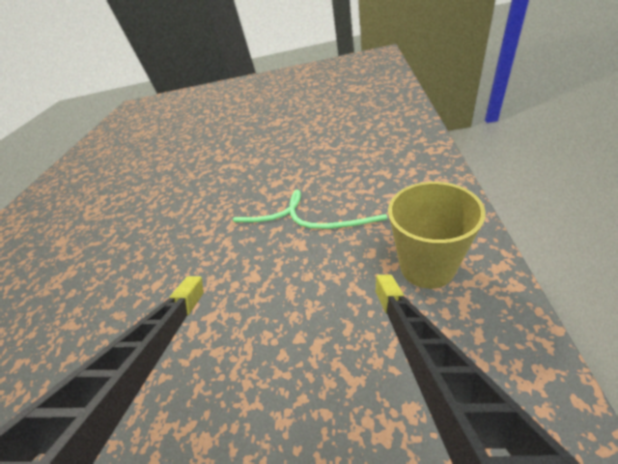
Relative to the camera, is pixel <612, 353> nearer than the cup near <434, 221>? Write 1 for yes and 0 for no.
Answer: 0
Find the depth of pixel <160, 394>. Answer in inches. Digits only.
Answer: 10.5
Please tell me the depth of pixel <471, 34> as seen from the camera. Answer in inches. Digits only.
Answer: 64.8
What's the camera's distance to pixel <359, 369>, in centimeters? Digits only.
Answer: 24.9
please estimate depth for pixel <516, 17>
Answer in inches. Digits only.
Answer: 63.0
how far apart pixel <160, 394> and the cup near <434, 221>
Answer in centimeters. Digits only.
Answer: 30.0
